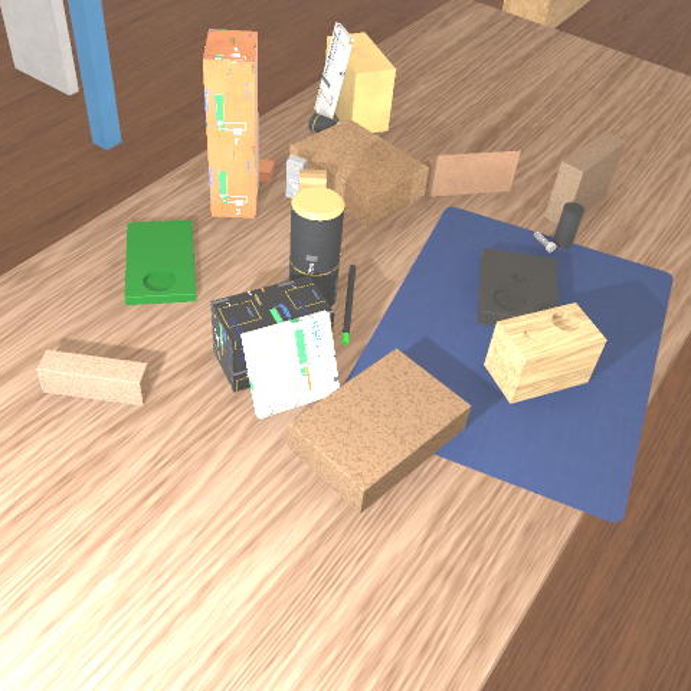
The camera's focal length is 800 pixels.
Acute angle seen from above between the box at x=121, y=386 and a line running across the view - 6°
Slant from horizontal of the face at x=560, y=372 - 90°
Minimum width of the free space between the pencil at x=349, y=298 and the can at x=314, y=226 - 1.1 cm
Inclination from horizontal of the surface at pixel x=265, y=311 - 0°
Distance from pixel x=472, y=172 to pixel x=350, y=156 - 15.8 cm
